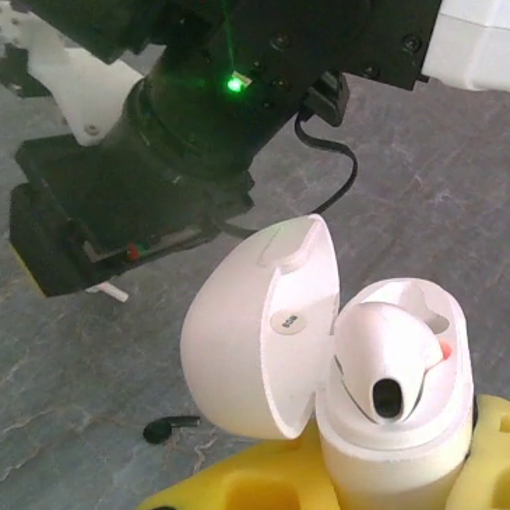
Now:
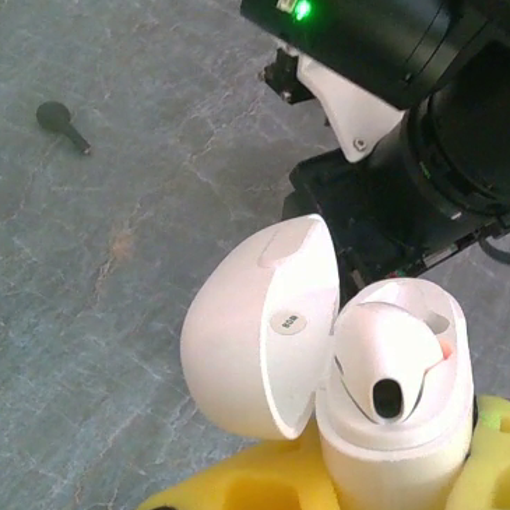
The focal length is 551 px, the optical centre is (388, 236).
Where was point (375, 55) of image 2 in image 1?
moved
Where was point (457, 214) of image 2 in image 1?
moved
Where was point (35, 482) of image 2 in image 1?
[180, 384]
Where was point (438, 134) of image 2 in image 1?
moved
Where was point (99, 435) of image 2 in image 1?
hidden
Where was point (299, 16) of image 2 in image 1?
moved
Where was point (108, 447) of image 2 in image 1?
hidden
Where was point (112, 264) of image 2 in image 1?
hidden
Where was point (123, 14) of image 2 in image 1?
hidden
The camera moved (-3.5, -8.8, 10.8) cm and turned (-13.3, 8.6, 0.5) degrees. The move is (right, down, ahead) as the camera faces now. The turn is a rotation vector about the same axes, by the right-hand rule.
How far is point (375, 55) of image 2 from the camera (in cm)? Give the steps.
Match in image 1: it moved, so can't triangulate
Estimated depth ≈ 15.7 cm
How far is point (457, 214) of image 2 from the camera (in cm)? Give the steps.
Match in image 1: it moved, so can't triangulate
Estimated depth ≈ 21.1 cm
